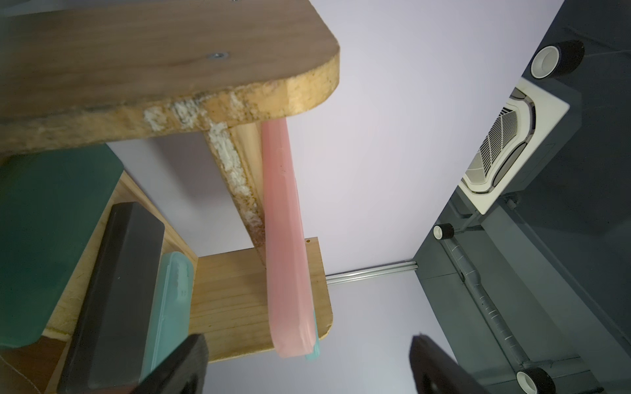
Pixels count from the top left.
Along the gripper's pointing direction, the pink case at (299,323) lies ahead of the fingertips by 0.014 meters.
